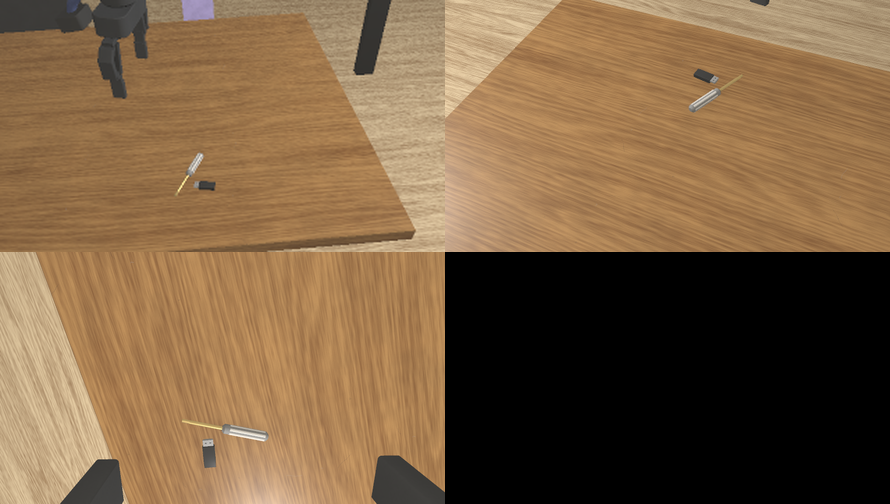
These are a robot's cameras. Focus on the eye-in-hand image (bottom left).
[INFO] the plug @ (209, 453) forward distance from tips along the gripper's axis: 21.7 centimetres
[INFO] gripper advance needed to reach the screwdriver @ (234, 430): 21.3 centimetres
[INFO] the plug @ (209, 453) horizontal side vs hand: left
